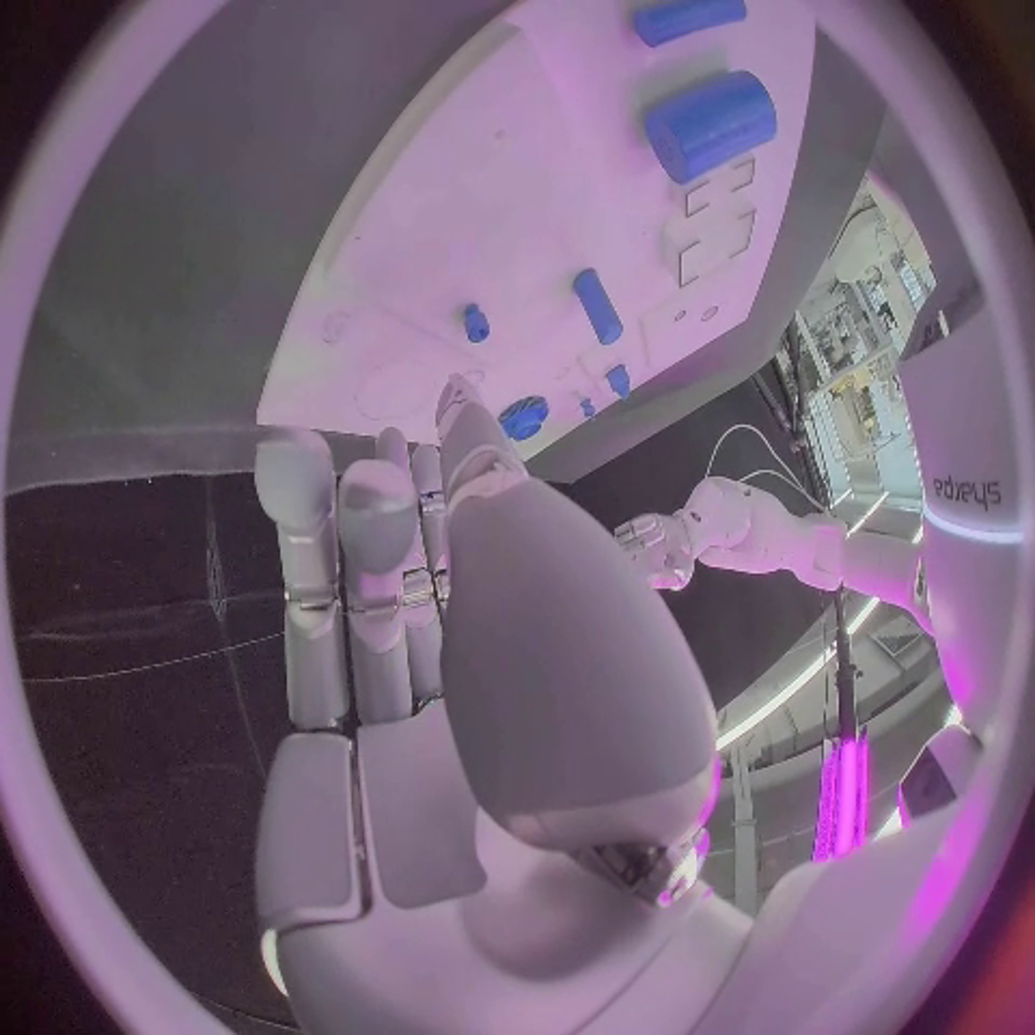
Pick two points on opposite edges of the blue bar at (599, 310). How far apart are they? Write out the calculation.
Physical size ≈ 4.3 cm
Opposite edges: (580, 272), (615, 342)
Size in pixels = √((615 − 580)² + (342 − 272)²) = 78 px
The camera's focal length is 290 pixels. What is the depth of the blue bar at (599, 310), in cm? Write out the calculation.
Depth = focal length × physical size ÷ size in pixels = 290 × 4.3 ÷ 78 = 16.0 cm
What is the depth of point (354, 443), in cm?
23.7
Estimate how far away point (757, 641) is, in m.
0.835
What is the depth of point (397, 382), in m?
0.196
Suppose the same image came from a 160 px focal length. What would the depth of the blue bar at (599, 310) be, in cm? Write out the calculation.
Depth = focal length × physical size ÷ size in pixels = 160 × 4.3 ÷ 78 = 8.8 cm
